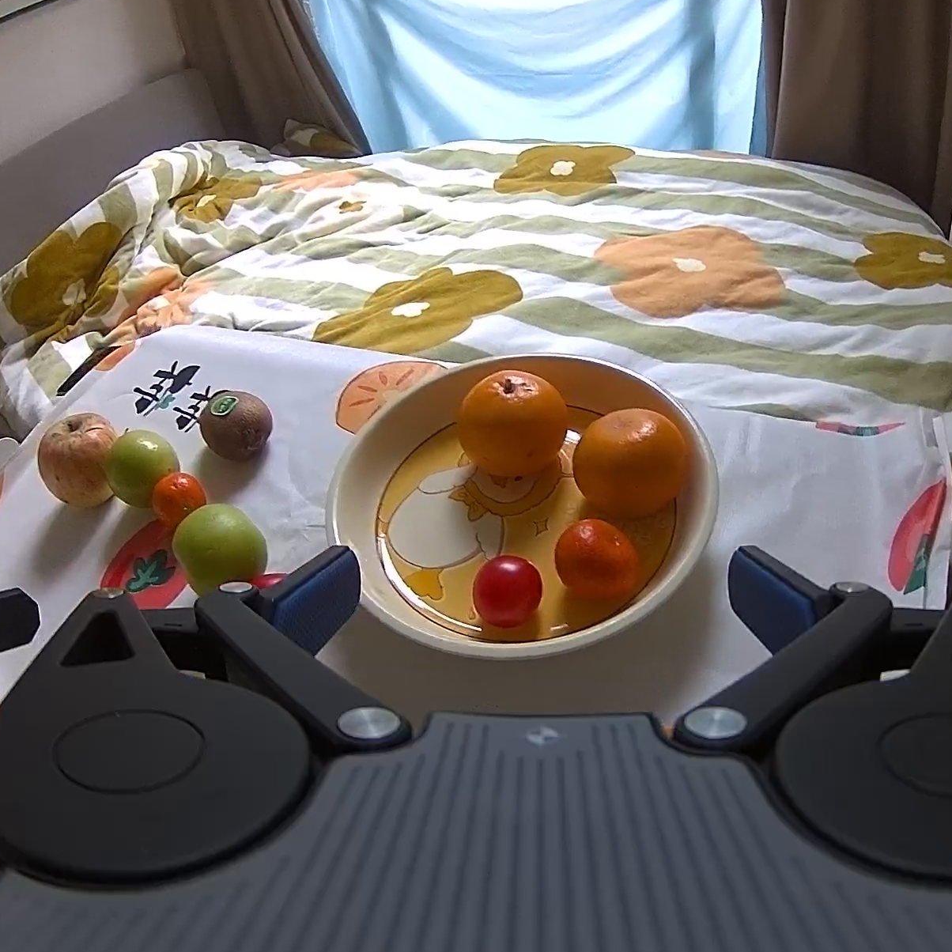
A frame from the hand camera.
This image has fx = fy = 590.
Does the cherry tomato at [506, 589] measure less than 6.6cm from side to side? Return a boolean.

True

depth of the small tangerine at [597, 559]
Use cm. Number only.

25.2

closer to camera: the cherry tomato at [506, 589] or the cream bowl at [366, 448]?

cherry tomato

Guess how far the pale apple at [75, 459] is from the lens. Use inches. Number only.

12.4

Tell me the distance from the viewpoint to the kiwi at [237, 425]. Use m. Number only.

0.353

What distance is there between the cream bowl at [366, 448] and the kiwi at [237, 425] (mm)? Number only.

105

